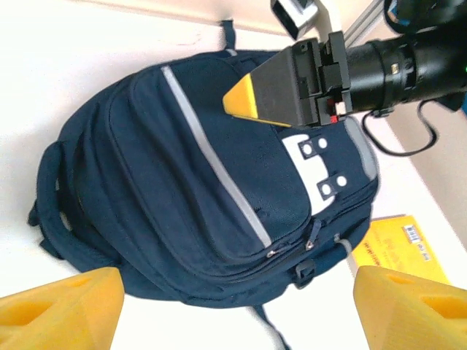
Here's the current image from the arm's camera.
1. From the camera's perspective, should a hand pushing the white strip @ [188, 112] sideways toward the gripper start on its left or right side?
left
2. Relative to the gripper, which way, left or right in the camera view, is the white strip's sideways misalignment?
left
